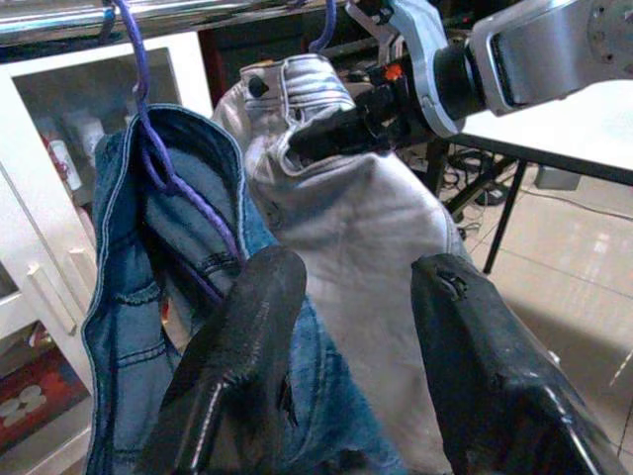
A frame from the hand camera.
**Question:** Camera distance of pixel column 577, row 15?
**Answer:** ~20.3 cm

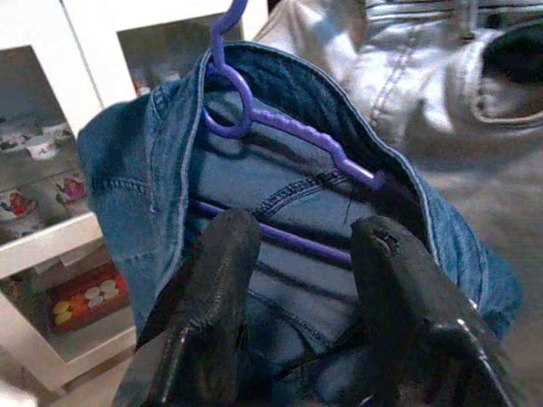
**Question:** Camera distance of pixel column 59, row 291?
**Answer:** ~86.1 cm

